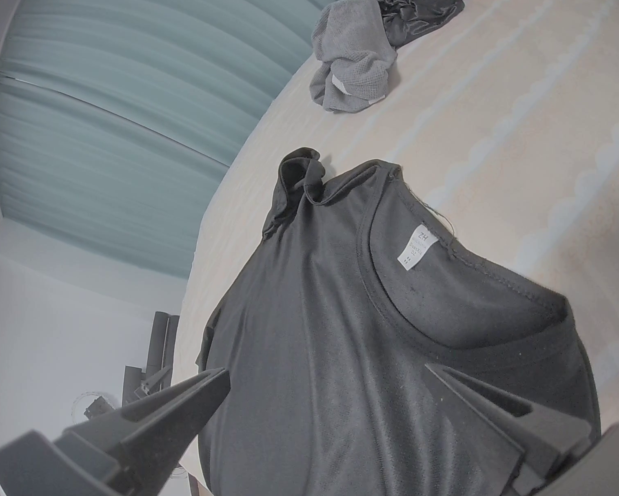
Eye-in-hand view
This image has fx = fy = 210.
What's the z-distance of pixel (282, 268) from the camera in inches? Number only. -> 10.7
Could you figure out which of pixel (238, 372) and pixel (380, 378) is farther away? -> pixel (238, 372)
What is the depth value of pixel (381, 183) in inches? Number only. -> 7.2
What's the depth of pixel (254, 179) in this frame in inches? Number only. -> 22.4
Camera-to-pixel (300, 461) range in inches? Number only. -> 5.5
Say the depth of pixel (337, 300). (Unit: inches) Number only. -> 7.0
